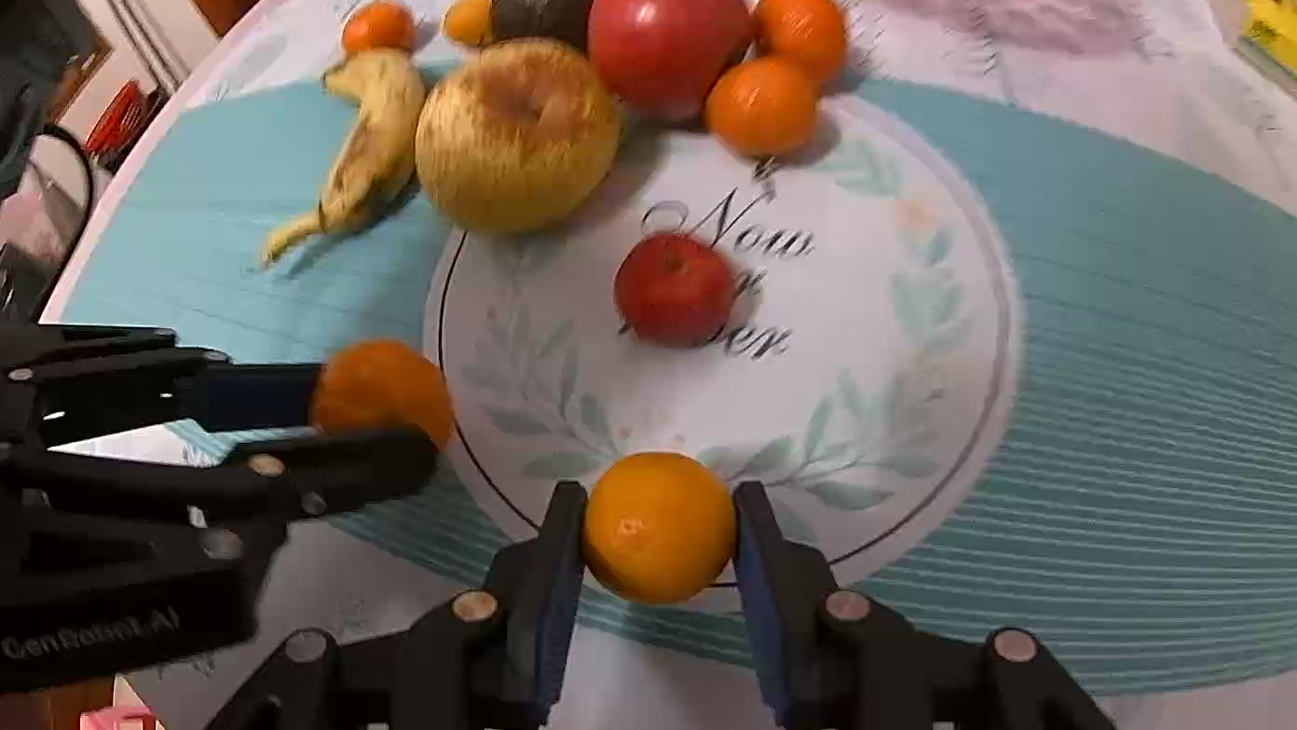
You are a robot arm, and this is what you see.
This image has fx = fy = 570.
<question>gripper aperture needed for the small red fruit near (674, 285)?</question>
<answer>Just about 0.034 m.</answer>
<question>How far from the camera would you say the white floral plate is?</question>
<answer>That's 0.159 m.</answer>
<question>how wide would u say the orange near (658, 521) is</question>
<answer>I'd estimate 0.028 m.</answer>
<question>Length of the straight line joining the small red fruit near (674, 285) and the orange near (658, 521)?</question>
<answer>Best guess: 0.074 m.</answer>
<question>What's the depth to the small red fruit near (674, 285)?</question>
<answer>0.152 m.</answer>
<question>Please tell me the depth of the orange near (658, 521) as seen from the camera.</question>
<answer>It's about 0.095 m away.</answer>
